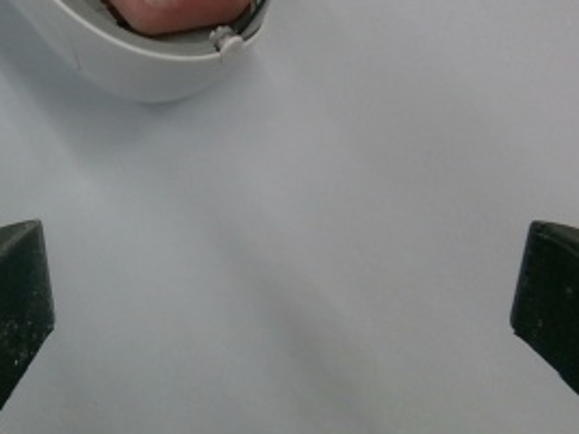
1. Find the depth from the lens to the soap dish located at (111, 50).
About 136 millimetres
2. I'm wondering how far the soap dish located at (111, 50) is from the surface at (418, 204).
About 132 millimetres
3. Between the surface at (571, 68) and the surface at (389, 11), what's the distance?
About 90 millimetres
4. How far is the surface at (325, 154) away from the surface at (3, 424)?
About 155 millimetres
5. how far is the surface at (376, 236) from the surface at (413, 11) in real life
About 112 millimetres
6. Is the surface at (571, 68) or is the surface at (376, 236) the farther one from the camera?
The surface at (571, 68)
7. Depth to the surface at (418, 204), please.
About 200 millimetres
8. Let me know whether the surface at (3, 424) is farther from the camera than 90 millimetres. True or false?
True
